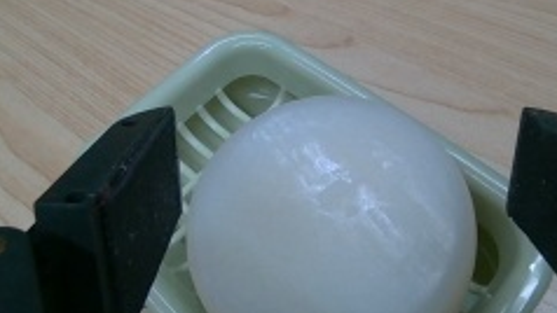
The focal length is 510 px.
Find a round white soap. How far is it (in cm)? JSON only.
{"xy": [333, 223], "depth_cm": 10.6}
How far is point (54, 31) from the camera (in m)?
0.229
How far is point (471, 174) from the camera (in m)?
0.134
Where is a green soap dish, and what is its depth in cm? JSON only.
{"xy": [251, 71], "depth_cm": 17.3}
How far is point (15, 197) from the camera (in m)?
0.184
